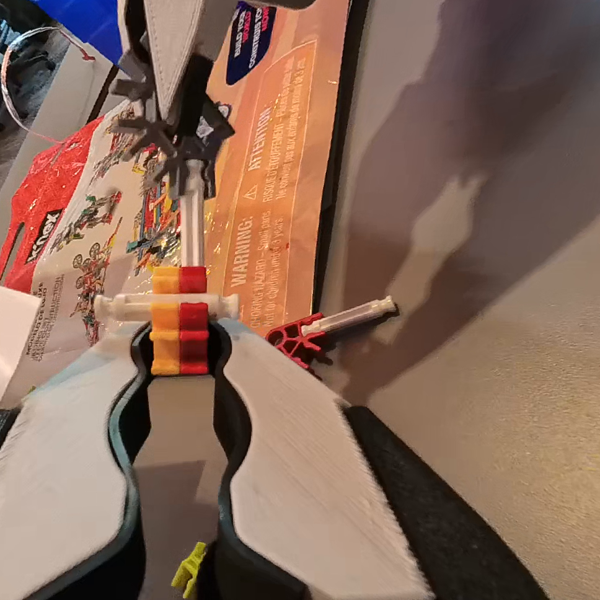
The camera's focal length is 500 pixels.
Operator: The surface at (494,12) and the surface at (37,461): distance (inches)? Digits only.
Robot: 9.4
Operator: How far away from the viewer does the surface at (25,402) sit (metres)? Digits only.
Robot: 0.085
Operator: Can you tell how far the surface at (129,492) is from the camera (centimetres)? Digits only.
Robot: 7.0
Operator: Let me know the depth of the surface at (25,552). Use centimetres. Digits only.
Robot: 5.8
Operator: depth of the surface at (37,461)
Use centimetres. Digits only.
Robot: 7.2
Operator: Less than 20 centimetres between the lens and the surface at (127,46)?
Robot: Yes
